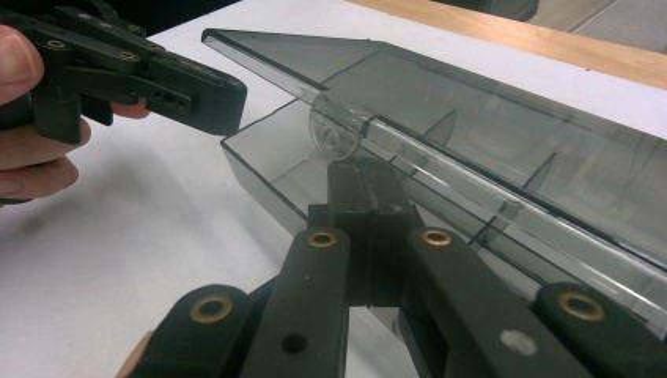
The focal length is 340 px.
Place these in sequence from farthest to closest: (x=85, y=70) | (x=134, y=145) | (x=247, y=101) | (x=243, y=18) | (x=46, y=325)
(x=243, y=18) → (x=247, y=101) → (x=134, y=145) → (x=46, y=325) → (x=85, y=70)

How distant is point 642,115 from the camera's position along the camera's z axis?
22.5 cm

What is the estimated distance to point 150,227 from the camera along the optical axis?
20.3 cm

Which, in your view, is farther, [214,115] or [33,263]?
[33,263]

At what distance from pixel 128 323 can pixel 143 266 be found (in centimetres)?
3.1

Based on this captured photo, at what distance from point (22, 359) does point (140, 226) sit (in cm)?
7.8

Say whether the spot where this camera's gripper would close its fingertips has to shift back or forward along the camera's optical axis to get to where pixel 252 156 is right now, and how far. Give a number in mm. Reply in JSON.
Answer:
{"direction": "forward", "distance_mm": 80}

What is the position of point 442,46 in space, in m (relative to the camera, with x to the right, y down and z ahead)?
(0.103, -0.133, 0.319)

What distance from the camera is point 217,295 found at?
0.195ft

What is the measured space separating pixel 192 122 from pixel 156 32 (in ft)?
1.405

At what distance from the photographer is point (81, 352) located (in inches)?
6.12

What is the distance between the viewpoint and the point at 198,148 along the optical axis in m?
0.250

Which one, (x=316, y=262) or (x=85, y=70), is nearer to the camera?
(x=316, y=262)

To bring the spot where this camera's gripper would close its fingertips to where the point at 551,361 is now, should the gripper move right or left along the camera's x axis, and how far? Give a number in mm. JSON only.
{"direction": "right", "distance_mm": 19}

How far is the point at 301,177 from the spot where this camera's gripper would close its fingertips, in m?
0.107

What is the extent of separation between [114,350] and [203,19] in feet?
1.327

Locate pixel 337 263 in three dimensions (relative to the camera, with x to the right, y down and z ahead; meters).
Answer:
(0.001, 0.014, 0.064)

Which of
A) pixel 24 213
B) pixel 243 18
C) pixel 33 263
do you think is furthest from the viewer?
pixel 243 18

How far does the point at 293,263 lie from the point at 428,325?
0.030 metres

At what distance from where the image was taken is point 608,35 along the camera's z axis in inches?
62.09

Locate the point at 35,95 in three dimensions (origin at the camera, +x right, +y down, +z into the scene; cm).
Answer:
(-11.9, -3.7, 13.6)

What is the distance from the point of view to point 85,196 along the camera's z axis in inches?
8.92

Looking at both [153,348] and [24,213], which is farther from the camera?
[24,213]

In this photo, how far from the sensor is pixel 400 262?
8.0 centimetres

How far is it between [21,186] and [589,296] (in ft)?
0.776

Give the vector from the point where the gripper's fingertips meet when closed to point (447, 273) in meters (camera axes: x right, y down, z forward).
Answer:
(0.011, 0.008, -0.052)

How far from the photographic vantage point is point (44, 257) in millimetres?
195
